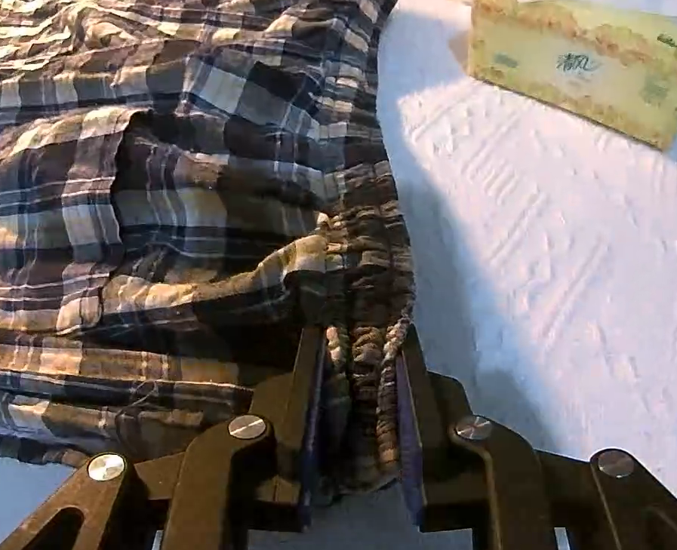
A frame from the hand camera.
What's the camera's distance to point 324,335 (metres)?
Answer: I'd estimate 0.111 metres.
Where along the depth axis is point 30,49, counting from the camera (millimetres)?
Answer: Approximately 285 millimetres.
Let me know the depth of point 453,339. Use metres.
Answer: Approximately 0.148 metres.
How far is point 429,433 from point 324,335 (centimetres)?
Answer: Around 4.1 centimetres, point to point.
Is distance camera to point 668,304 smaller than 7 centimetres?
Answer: no
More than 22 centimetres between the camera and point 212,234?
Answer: no
